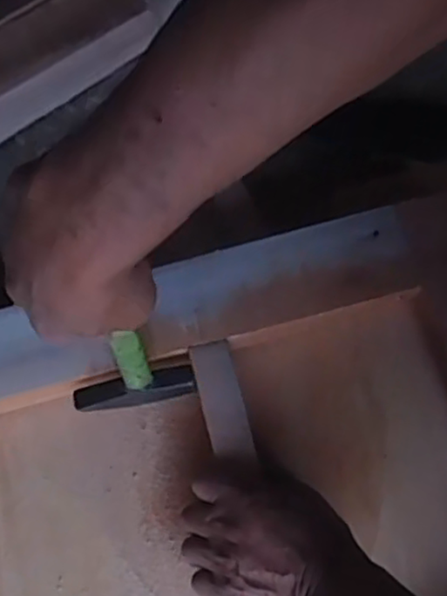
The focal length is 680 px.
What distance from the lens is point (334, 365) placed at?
0.55 m

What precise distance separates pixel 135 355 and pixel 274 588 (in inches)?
7.41

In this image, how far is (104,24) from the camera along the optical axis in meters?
0.72

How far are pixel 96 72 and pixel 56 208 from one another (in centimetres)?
47.1

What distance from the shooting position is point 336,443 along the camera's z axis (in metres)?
0.53

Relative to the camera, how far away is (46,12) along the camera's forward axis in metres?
0.73

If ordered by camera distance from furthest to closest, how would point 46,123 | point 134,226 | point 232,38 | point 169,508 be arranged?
1. point 46,123
2. point 169,508
3. point 134,226
4. point 232,38

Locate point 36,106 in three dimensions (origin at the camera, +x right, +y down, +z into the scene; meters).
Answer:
(-0.190, -0.193, 0.738)

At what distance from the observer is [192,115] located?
27.6cm

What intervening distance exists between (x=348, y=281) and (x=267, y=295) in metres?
0.07

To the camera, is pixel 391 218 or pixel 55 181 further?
pixel 391 218

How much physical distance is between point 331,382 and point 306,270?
0.09 meters

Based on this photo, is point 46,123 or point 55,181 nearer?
point 55,181

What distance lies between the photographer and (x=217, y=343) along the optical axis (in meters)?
0.54

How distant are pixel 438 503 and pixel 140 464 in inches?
9.37

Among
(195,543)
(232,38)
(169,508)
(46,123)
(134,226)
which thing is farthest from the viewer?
(46,123)

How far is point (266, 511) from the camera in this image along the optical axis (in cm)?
45.6

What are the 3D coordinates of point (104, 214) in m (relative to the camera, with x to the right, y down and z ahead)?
(-0.050, -0.035, 0.301)

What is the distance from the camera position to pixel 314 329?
0.55m

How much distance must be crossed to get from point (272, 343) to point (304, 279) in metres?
0.06

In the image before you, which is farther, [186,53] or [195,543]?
[195,543]

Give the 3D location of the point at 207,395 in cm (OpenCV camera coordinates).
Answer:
(-1.2, 7.6, 52.7)

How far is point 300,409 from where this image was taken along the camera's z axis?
0.54 meters
